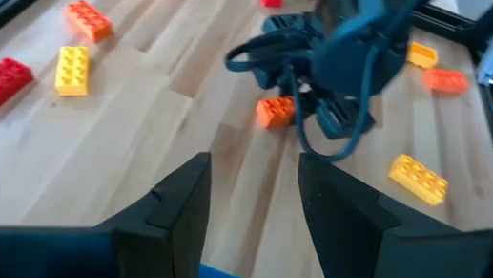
1. If this image were displayed normally, would the orange block at 87,17 show up on the right or left half?
left
2. Turn this picture upside down. Is the yellow brick at 421,181 then on the left or right of the orange block at 87,17?
left
3. If you index the photo as a matrix with rows counted from the top, does the yellow brick at 421,181 sit in a later row than the orange block at 87,17?
yes
